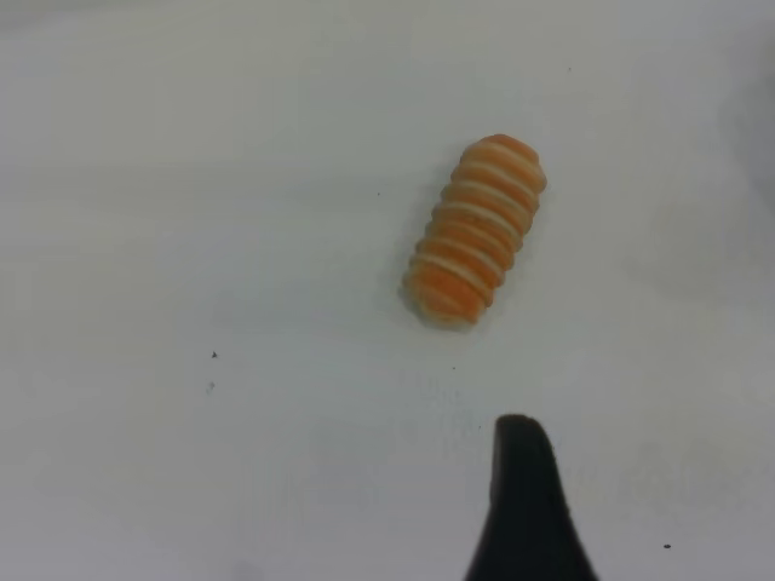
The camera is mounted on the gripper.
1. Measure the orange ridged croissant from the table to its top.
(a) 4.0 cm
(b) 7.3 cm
a
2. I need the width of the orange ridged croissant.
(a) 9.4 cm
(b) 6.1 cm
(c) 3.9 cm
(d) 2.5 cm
b
